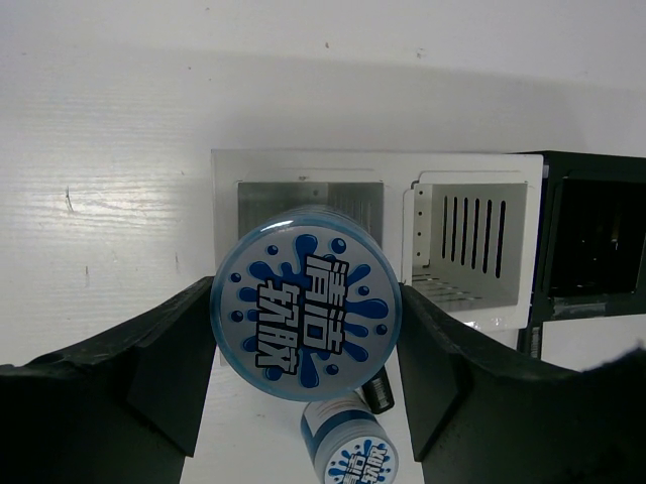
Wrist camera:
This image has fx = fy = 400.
(1) Determine whether pixel column 278, row 409 is located at a distance greater than 20 centimetres from the camera.
Solution: yes
(2) So is pixel column 491, row 452 further from the camera than 10 centimetres, would you say?
Solution: no
(3) Report the depth value at pixel column 93, row 142. [centimeters] Leave out the unit.
Solution: 27.8
(4) Give me the range from the camera to pixel column 438, row 128. [centimeters] Leave out the unit.
Solution: 34.9
